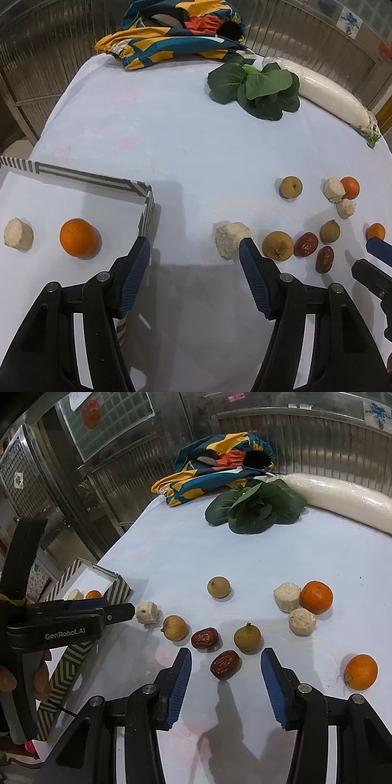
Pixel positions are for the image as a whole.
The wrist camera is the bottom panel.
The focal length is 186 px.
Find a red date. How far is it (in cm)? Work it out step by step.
Location: (225, 664)
Endpoints: (213, 675), (238, 655)
Size in the image = sqrt((238 - 213)^2 + (675 - 655)^2) = 32 px
Actual size: about 2.9 cm
Depth = focal length * actual size / size in the image = 186 * 2.9 / 32 = 16.9 cm
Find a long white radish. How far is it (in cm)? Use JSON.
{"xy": [354, 505], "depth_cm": 22.0}
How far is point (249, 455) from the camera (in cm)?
34.3
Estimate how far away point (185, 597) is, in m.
0.229
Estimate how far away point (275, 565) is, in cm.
22.6
